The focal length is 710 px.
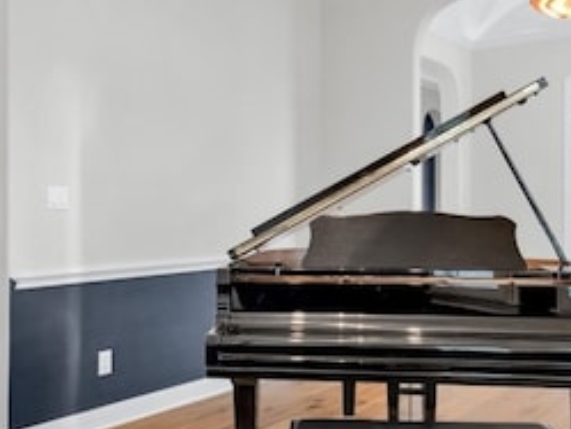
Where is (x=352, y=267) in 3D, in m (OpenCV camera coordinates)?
(0.25, 0.20, 2.60)

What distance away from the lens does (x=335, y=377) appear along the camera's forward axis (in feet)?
7.43

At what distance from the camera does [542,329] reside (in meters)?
2.26

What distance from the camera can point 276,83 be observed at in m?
4.78

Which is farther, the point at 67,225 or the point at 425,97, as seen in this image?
the point at 425,97

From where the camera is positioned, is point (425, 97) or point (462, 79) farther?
point (425, 97)

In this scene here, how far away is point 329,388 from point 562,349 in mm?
2368

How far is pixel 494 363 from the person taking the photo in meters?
2.19

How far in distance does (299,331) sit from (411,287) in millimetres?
408

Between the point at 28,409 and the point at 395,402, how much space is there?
5.72 feet

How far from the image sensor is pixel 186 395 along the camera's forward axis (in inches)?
160

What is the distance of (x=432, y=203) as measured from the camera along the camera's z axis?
787 centimetres

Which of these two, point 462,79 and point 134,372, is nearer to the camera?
point 134,372

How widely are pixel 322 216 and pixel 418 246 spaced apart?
394 mm

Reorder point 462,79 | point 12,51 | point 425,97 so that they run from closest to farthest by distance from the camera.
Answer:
point 12,51 → point 462,79 → point 425,97

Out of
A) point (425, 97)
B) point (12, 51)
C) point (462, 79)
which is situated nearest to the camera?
point (12, 51)

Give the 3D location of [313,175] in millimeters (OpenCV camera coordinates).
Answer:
(205, -274, 5075)

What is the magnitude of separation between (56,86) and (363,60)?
2297 millimetres

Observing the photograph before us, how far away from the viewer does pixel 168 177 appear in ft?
13.1

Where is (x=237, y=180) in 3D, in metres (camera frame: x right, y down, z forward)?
(-0.30, -0.21, 4.46)

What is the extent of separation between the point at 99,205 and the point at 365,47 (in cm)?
230

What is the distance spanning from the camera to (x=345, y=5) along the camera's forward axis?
505cm

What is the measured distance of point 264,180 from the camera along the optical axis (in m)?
4.69
